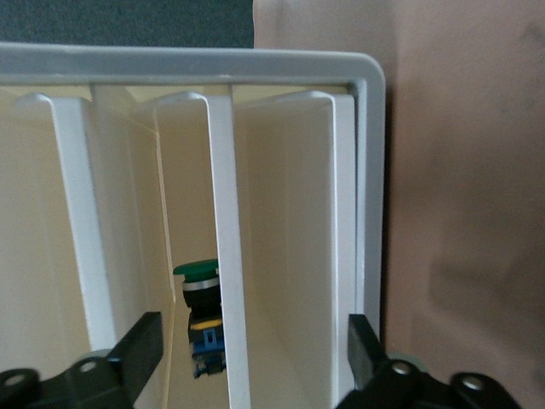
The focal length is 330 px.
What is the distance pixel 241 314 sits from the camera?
180mm

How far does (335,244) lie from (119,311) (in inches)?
4.92

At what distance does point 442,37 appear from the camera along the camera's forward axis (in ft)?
0.468

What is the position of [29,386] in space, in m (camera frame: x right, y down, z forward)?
(-0.072, 0.052, 0.096)

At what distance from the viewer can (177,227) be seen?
0.502 meters

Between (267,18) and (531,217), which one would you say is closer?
(531,217)

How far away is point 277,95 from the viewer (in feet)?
0.605

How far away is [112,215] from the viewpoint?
17.9cm

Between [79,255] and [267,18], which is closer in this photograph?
[79,255]

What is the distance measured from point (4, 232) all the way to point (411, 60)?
263 millimetres

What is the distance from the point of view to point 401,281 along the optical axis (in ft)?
0.599

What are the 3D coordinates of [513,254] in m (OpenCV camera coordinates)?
(0.085, 0.016, 0.117)

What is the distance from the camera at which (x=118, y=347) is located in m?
0.119

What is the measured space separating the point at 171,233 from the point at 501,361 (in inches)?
17.62

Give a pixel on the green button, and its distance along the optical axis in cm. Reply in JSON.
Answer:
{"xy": [199, 317], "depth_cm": 24.7}

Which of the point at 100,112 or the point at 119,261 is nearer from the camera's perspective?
the point at 100,112

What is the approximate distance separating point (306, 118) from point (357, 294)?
12.3 centimetres

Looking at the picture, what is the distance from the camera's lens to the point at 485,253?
12.8 centimetres
